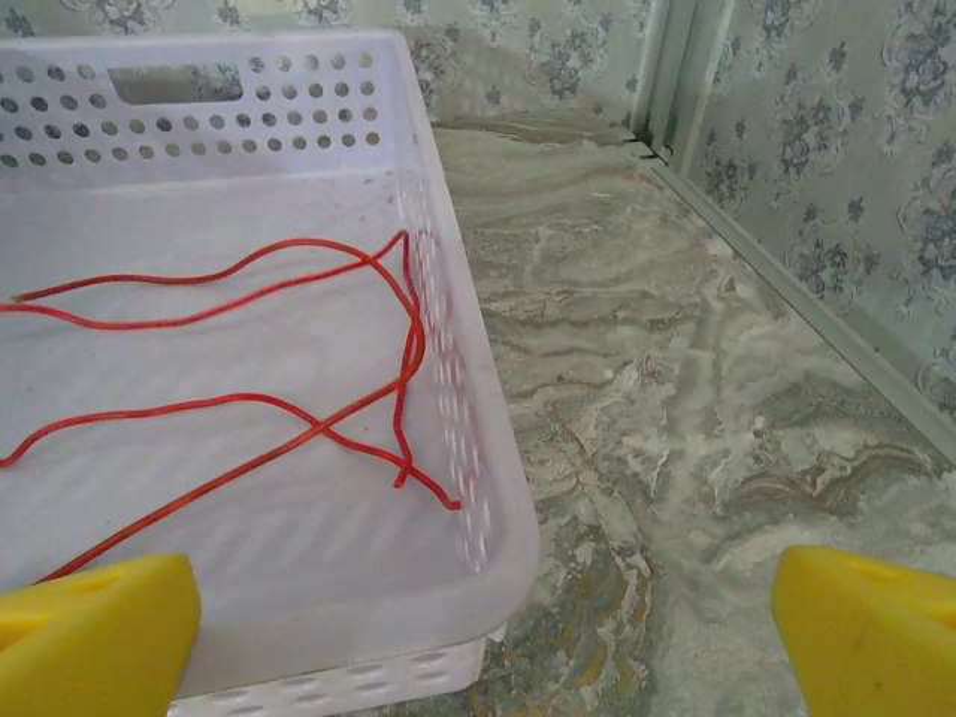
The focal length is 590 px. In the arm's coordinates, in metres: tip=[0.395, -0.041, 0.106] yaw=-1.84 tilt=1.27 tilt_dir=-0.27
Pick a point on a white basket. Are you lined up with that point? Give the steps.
White basket: pixel (393, 631)
Spot straight below the gripper: (486, 621)
Gap right in the image ≈ -0.016 m
Gap up in the image ≈ -0.001 m
Image right, in the arm's axes = (cos(yaw), sin(yaw)) = (cos(-1.84), sin(-1.84)) = (-0.266, -0.964)
Image up, in the arm's axes = (-sin(yaw), cos(yaw)) = (0.964, -0.266)
Move = gap right × image right + gap up × image up = -0.016 × (-0.266, -0.964) + (-0.001) × (0.964, -0.266) = (0.003, 0.016) m
Goal = tip + move = (0.395, -0.041) + (0.003, 0.016) = (0.398, -0.025) m
Length of the move = √(0.003² + 0.016²) = 0.016 m
Lined up (within 0.02 m)? 0.016 < 0.02, so yes
